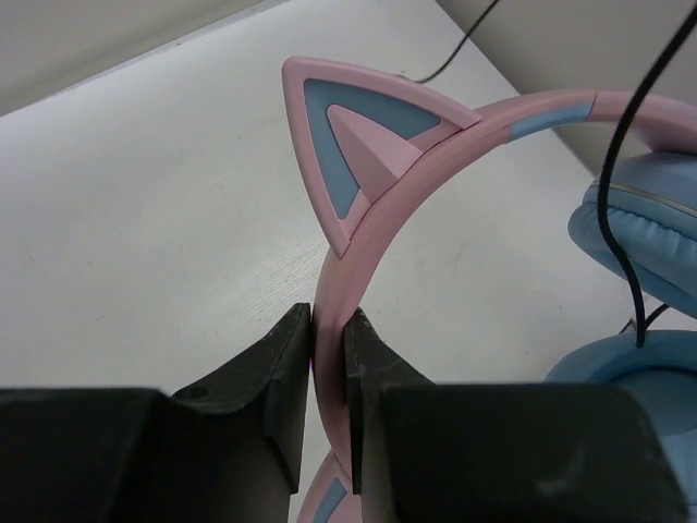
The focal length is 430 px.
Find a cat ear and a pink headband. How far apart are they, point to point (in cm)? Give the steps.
Cat ear: at (362, 122), depth ≈ 11.6 cm
Pink headband: at (398, 171), depth ≈ 11.9 cm
Offset across the image ≈ 1.6 cm
Depth offset = 11.9 − 11.6 = 0.3 cm
Total distance = √(offset across the image² + depth offset²) = √(1.6² + 0.3²) = 1.6 cm
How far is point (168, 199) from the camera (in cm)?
50.8
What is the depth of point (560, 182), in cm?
67.2
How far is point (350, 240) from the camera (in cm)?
12.4
